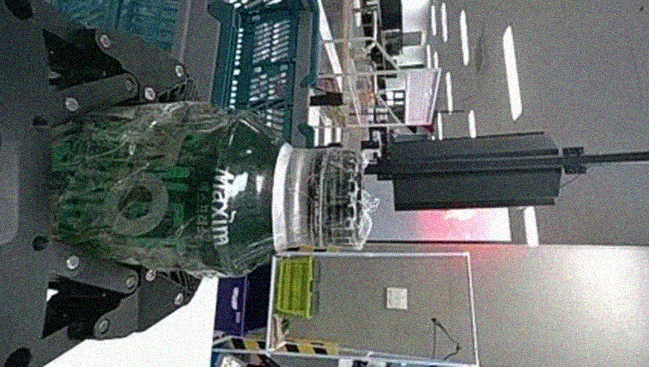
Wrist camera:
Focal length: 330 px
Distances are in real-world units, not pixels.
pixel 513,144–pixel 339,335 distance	5 feet
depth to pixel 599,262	6 feet
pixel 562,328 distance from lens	6 feet
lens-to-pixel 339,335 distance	7 feet
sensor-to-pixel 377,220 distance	7 feet
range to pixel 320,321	7 feet
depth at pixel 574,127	9 feet
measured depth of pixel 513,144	5 feet
